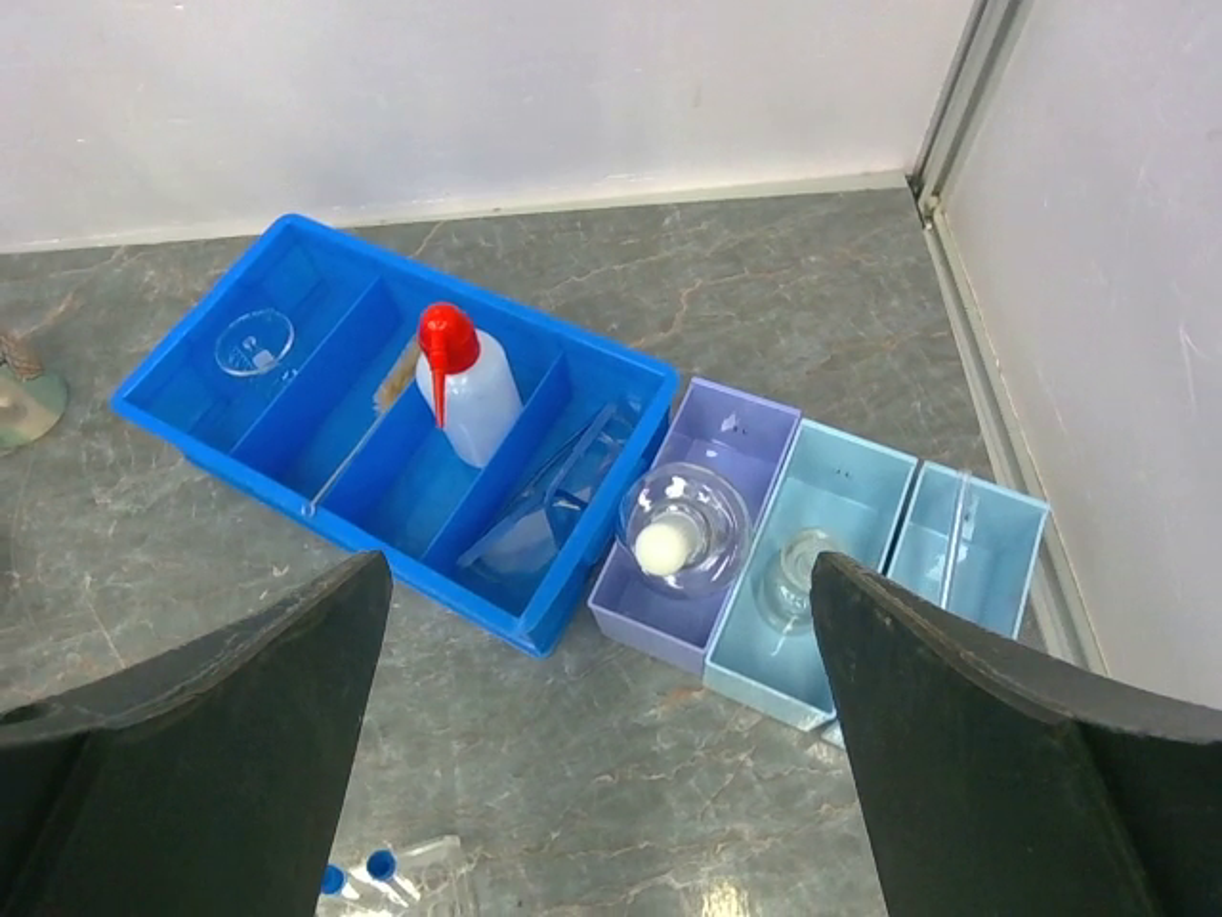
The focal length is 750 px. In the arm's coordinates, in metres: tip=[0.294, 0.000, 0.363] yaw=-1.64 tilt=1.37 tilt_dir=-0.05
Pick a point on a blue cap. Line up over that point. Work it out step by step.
Blue cap: at (379, 864)
Going straight down, the gripper lands at: (653, 770)
Gap right in the image ≈ -0.148 m
Gap up in the image ≈ -0.051 m
Image right, in the arm's axes = (cos(yaw), sin(yaw)) = (cos(-1.64), sin(-1.64)) = (-0.069, -0.998)
Image up, in the arm's axes = (-sin(yaw), cos(yaw)) = (0.998, -0.069)
Move = gap right × image right + gap up × image up = -0.148 × (-0.069, -0.998) + (-0.051) × (0.998, -0.069) = (-0.041, 0.151) m
New position = tip + move = (0.294, 0.000) + (-0.041, 0.151) = (0.253, 0.151) m
Distance to move = √((-0.041)² + 0.151²) = 0.156 m
Already lined up (within 0.02 m)? 0.156 ≥ 0.02, so no
